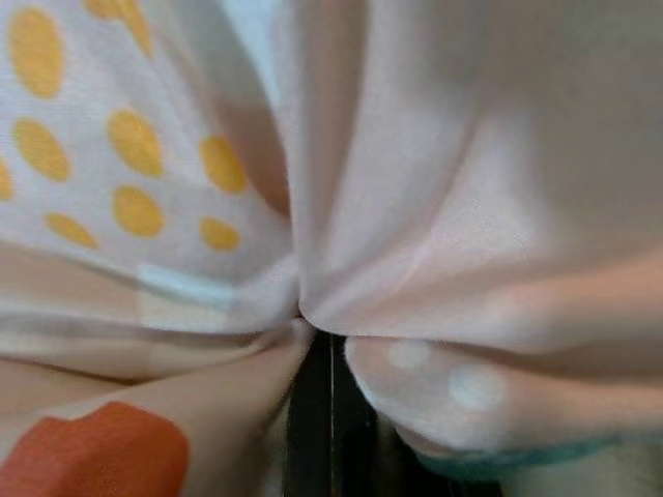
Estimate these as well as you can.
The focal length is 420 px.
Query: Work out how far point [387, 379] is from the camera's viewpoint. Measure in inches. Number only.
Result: 2.6
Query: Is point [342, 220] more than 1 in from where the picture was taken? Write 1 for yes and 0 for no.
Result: 1
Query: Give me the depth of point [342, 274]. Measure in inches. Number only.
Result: 2.8
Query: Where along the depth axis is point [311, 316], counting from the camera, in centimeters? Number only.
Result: 7.6
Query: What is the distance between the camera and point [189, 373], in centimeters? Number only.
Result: 7.2
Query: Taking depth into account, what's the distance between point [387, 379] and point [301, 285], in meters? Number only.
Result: 0.021
